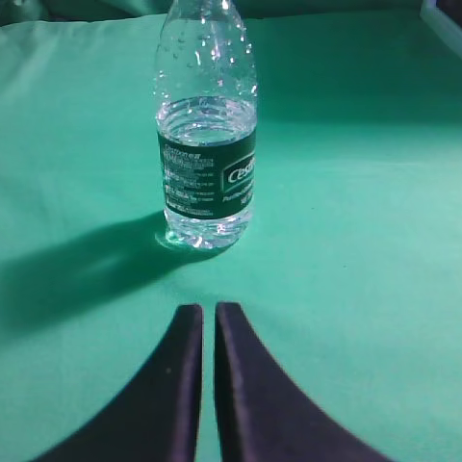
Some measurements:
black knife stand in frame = NO
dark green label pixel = (207, 180)
